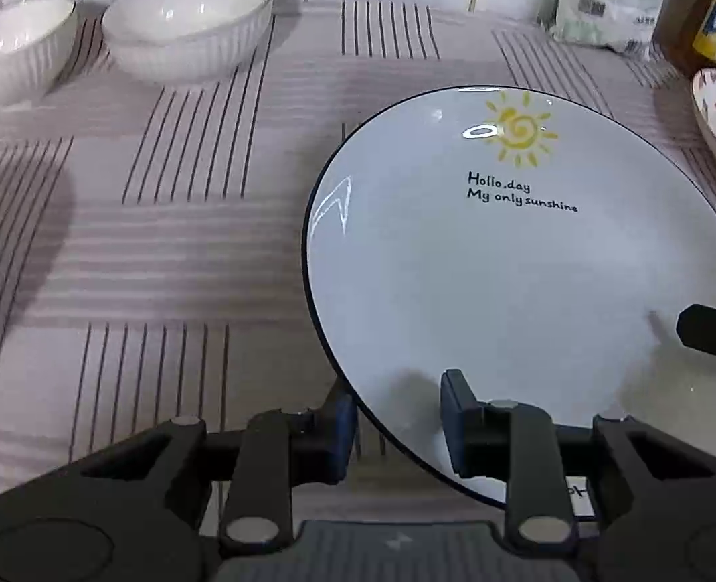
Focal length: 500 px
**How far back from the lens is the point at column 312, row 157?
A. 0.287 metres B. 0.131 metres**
A

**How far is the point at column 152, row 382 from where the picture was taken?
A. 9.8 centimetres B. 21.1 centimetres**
B

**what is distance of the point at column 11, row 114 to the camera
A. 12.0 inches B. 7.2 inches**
A

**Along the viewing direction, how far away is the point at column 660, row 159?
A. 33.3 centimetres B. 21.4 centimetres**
B

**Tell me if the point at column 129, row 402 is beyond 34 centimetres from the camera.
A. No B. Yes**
A

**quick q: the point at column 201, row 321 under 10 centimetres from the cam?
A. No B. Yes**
A

